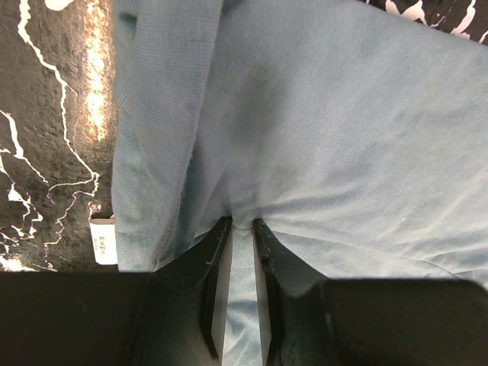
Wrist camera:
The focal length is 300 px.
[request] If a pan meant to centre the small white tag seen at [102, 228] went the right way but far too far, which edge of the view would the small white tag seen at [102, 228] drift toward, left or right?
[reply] right
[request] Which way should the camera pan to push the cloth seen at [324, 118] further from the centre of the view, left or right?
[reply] left
